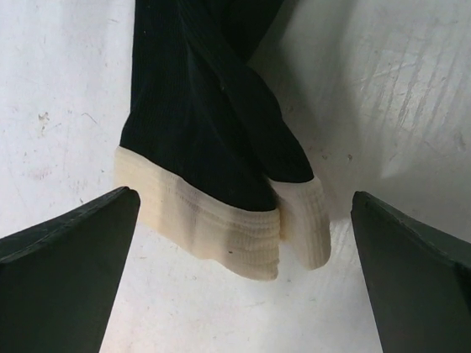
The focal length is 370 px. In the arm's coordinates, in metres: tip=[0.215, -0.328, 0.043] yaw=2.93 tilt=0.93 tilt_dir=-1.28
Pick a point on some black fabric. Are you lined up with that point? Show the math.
Black fabric: at (216, 8)
Where the gripper would land if lowered straight down: (242, 197)
Error right in the picture ≈ -0.001 m
Error up in the picture ≈ 0.070 m
Picture right, in the arm's axes = (cos(yaw), sin(yaw)) = (cos(2.93), sin(2.93)) = (-0.978, 0.210)
Picture up, in the arm's axes = (-sin(yaw), cos(yaw)) = (-0.210, -0.978)
Move = error right × picture right + error up × picture up = -0.001 × (-0.978, 0.210) + 0.070 × (-0.210, -0.978) = (-0.014, -0.069) m
Goal = tip + move = (0.215, -0.328) + (-0.014, -0.069) = (0.201, -0.397) m
Distance to move = √((-0.014)² + (-0.069)²) = 0.070 m
Lined up (within 0.02 m)? 0.070 ≥ 0.02, so no
